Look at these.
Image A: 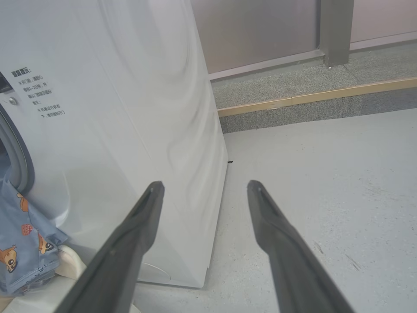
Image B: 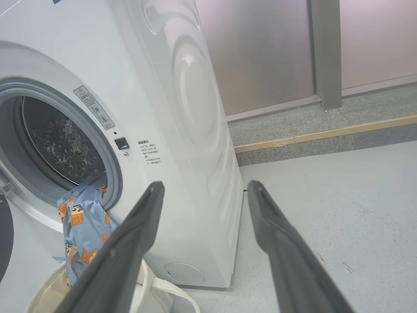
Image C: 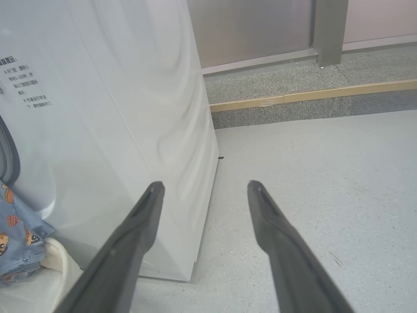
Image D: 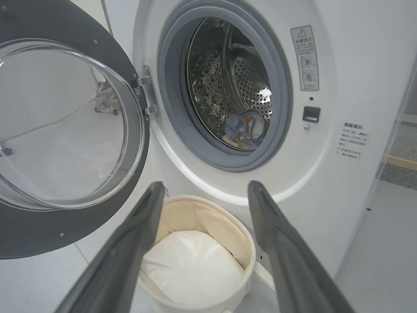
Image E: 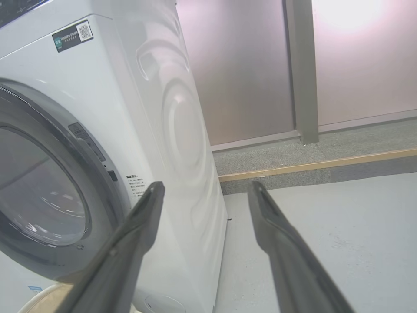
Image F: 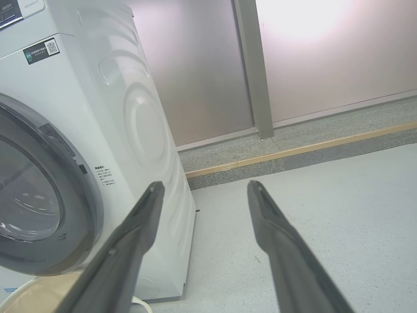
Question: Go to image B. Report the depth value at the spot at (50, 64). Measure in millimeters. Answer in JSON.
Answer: {"value_mm": 338}

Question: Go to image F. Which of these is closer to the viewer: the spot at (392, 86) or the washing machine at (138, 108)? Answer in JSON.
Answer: {"value": "washing machine at (138, 108)"}

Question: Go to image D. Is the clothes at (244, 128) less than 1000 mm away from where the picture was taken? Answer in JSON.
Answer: {"value": true}

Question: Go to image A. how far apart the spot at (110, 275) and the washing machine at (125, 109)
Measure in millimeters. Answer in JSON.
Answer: {"value_mm": 217}

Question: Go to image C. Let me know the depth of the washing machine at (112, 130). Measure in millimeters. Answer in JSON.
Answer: {"value_mm": 238}

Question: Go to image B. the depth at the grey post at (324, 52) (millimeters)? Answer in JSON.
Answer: {"value_mm": 981}

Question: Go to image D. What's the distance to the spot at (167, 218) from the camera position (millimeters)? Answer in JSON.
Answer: {"value_mm": 587}

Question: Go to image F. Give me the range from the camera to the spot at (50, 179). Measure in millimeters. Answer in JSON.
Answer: {"value_mm": 427}

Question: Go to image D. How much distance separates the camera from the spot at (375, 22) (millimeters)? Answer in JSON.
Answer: {"value_mm": 207}

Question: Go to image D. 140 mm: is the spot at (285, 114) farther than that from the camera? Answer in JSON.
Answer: {"value": true}

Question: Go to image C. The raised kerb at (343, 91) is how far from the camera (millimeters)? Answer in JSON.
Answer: {"value_mm": 754}

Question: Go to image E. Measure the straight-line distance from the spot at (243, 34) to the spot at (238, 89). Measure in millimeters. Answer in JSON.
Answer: {"value_mm": 277}

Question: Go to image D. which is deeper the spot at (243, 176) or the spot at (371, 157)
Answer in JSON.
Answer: {"value": "spot at (243, 176)"}

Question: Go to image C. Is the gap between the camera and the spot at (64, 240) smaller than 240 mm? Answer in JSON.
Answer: {"value": false}

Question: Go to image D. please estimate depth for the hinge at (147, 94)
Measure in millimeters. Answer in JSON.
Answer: {"value_mm": 542}

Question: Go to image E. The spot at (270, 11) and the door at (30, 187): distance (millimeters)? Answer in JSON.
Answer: {"value_mm": 1202}

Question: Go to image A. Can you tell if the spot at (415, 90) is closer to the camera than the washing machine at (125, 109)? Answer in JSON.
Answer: {"value": false}

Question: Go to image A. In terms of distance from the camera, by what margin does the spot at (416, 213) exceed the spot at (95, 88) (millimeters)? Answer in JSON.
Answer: {"value_mm": 255}

